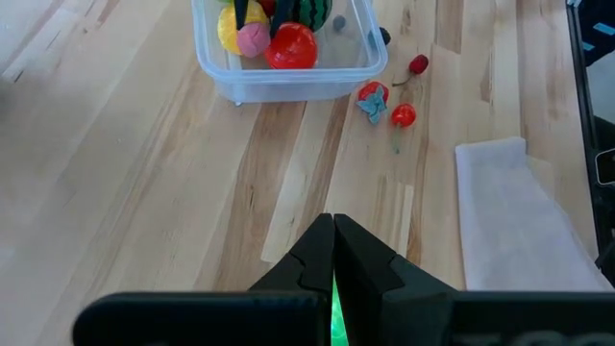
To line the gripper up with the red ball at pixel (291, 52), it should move 2.9 cm left and 6.5 cm up.
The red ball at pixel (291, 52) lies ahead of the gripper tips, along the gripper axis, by 22.9 cm.
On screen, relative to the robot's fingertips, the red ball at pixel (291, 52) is higher.
